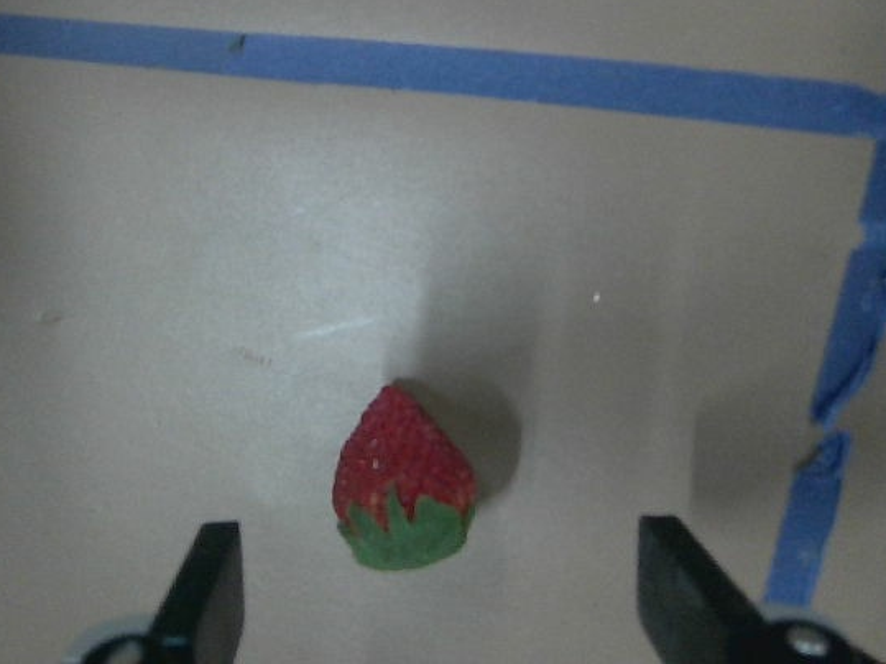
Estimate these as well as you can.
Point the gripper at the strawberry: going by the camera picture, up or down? Up
